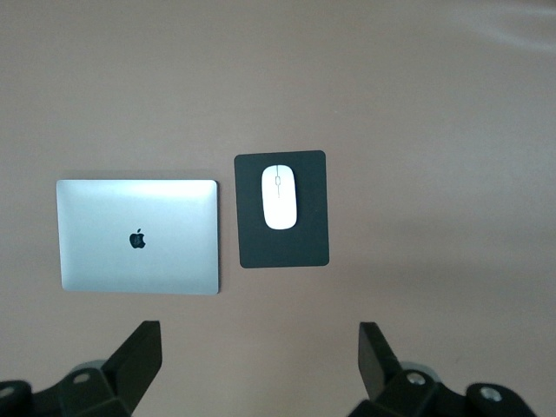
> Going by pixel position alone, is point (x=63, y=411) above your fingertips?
no
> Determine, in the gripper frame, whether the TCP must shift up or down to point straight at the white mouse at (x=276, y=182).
up
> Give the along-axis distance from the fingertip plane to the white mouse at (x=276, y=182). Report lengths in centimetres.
44.2 cm
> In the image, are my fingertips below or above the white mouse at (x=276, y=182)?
below
